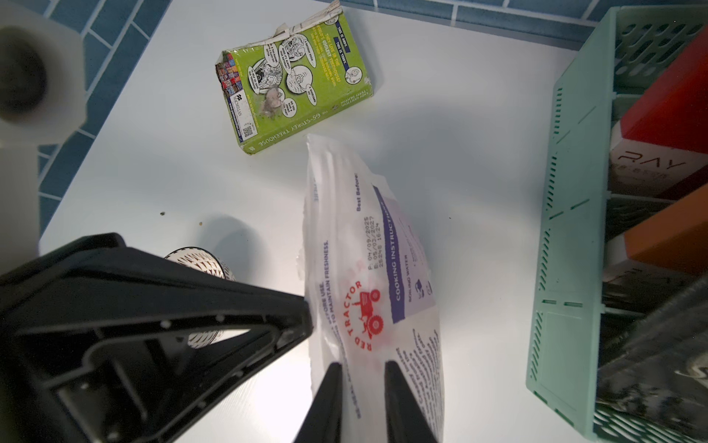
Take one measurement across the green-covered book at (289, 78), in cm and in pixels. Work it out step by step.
Real span ≈ 18.8 cm
Endpoints: (228, 107), (357, 48)
Span in the image = √((357 - 228)² + (107 - 48)²) = 142 px
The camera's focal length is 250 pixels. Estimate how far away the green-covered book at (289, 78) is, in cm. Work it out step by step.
Depth = focal length · real span / span in the image = 250 · 18.8 / 142 = 33.1 cm
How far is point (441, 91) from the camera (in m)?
0.330
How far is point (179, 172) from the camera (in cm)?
38.4
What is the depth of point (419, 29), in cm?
35.5
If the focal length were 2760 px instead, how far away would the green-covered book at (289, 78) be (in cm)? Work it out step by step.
Depth = focal length · real span / span in the image = 2760 · 18.8 / 142 = 365.4 cm
